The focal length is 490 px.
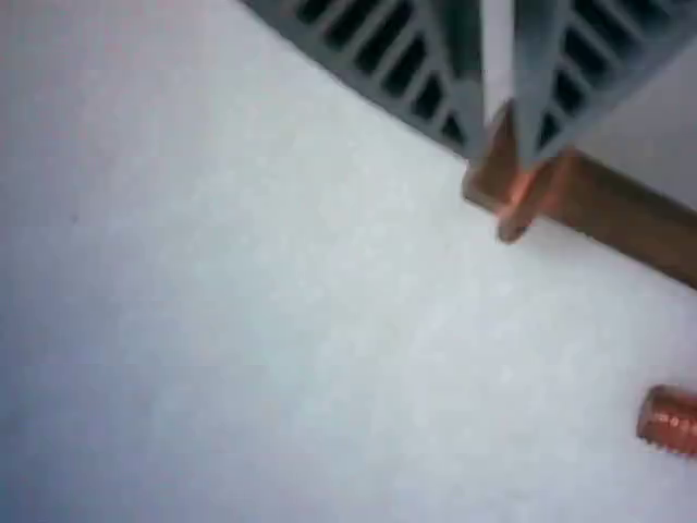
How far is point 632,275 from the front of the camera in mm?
161

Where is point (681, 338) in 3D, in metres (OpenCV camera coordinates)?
(0.105, 0.024, 0.155)

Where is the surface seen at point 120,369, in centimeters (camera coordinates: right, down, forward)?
(-7.2, 3.4, 15.6)

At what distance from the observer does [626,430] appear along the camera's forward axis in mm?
149

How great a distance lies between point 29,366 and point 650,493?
0.636 ft

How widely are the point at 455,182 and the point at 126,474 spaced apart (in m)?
0.140

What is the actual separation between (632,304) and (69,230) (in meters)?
0.187

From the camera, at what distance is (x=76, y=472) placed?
149mm

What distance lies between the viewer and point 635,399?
15.1cm

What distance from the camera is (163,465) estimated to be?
14.9 cm

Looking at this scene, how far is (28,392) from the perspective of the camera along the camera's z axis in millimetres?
155

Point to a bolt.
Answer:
(621, 218)

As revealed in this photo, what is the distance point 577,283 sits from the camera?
0.161 m

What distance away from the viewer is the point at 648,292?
15.9 centimetres
